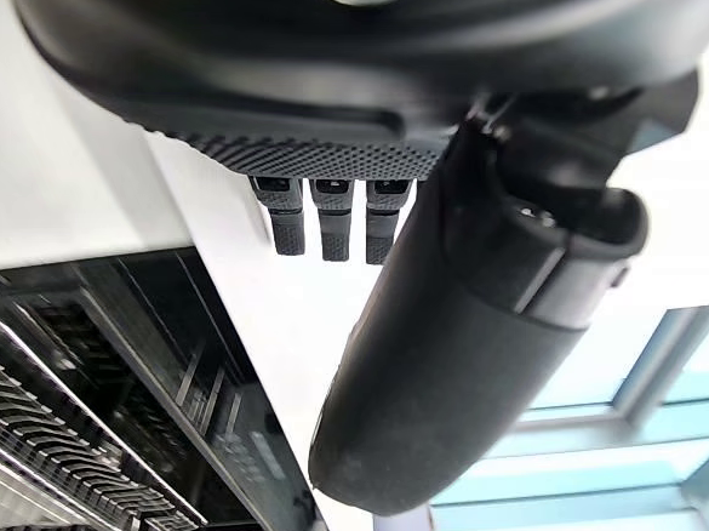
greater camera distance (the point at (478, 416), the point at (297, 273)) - The point at (297, 273).
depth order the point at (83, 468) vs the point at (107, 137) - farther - The point at (83, 468).
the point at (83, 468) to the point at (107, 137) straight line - 42.7 centimetres.
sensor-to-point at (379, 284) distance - 7.3 centimetres.
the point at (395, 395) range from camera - 6.8 centimetres.
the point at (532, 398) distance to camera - 6.4 centimetres.
